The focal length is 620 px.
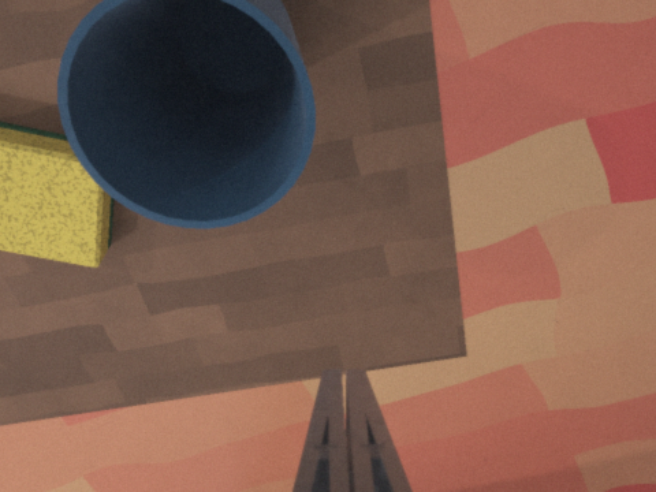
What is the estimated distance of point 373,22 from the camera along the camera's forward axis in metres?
0.287

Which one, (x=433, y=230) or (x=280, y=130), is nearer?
(x=280, y=130)

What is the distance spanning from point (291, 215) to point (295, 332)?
0.266ft

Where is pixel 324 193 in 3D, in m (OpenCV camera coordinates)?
(-0.002, -0.028, 0.331)

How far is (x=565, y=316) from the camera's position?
1.228 feet

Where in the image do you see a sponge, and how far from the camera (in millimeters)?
(0, 187), 302 millimeters

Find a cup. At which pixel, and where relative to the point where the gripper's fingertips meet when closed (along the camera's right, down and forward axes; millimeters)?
(189, 107), offset (-64, -93, 142)

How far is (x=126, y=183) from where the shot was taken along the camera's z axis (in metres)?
0.213

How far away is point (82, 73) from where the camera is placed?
19.7cm

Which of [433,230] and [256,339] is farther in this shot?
[256,339]

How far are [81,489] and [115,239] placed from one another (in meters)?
0.220

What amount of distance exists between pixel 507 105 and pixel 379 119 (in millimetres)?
64

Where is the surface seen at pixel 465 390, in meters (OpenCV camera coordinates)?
(0.089, 0.094, 0.405)

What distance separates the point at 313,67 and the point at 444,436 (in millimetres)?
266

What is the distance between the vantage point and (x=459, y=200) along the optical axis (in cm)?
33.4

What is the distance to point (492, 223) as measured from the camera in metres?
0.342

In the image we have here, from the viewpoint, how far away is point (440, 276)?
14.12 inches

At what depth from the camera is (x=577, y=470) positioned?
1.459 feet
